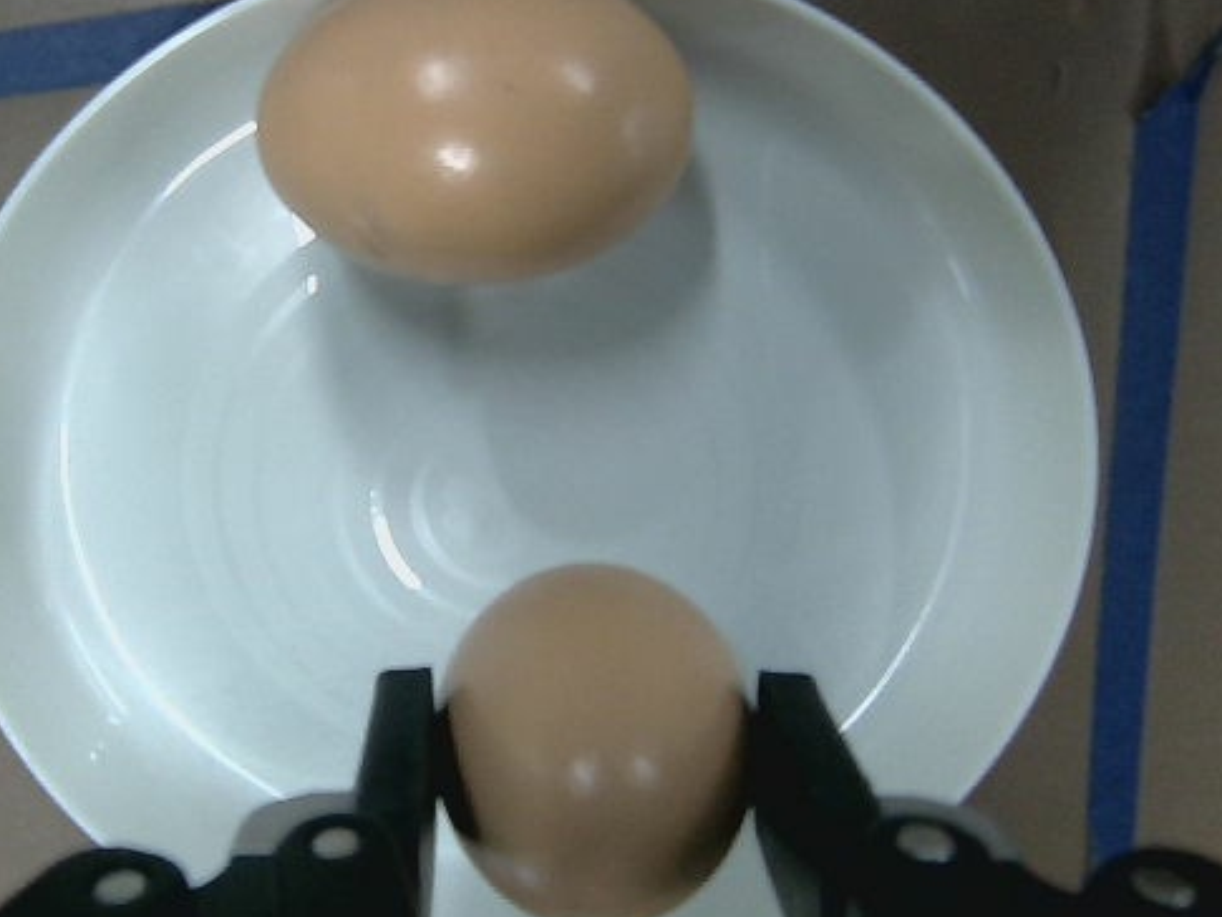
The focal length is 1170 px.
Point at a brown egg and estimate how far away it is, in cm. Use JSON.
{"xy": [598, 731], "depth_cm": 13.6}
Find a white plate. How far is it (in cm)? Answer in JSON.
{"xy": [928, 512], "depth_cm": 19.9}
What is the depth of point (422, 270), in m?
0.161
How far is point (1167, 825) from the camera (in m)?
0.229
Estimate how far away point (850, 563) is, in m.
0.204
